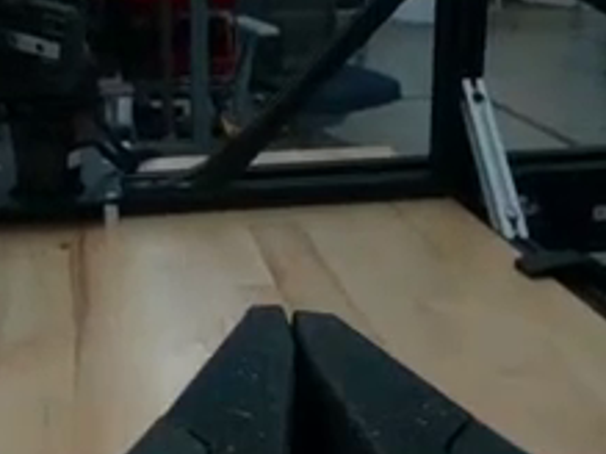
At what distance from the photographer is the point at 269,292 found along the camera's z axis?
63.7cm

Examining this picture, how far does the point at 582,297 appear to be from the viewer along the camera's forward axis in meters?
0.64

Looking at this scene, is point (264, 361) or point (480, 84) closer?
point (264, 361)

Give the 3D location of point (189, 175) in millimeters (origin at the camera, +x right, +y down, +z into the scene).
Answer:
(-105, -47, 812)

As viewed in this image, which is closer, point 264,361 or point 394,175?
point 264,361

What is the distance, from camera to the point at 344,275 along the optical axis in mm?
668

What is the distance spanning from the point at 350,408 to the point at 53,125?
0.71m

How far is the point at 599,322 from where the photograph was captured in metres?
0.60

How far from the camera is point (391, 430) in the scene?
0.07 m

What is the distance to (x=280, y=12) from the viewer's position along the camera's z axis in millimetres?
3460

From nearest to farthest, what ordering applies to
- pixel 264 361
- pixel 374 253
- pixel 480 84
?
pixel 264 361, pixel 374 253, pixel 480 84

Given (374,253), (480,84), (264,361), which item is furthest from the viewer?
(480,84)

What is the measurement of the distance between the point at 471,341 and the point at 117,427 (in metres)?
0.23

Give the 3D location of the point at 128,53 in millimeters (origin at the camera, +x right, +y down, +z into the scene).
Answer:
(-649, -639, 3250)

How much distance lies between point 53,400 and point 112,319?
0.344 ft

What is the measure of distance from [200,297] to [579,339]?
248 millimetres

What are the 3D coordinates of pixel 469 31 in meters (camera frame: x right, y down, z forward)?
(0.144, -0.173, 0.804)

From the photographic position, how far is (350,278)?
2.174 ft

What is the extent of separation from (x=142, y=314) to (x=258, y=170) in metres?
0.29

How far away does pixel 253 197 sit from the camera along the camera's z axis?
815 millimetres

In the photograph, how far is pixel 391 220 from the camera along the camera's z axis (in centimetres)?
79.1

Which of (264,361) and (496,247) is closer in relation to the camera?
(264,361)
